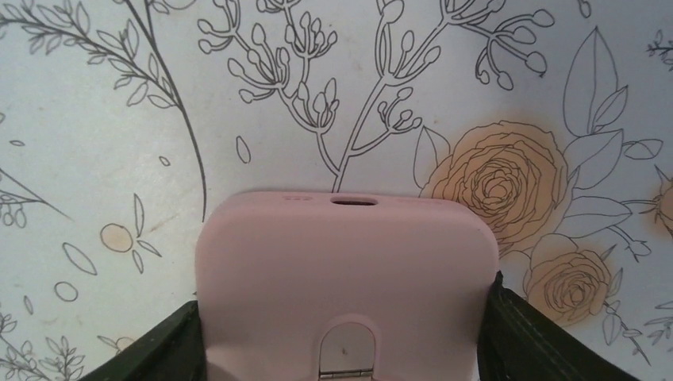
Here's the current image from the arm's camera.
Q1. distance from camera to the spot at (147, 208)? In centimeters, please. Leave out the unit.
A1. 8.8

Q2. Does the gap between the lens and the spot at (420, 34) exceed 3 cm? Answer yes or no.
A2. yes

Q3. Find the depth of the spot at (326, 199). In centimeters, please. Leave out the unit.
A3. 8.5

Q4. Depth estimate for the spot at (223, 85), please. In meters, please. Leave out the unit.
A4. 0.080

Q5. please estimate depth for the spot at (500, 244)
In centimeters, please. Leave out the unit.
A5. 9.7

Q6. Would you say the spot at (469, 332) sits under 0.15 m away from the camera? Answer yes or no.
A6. yes

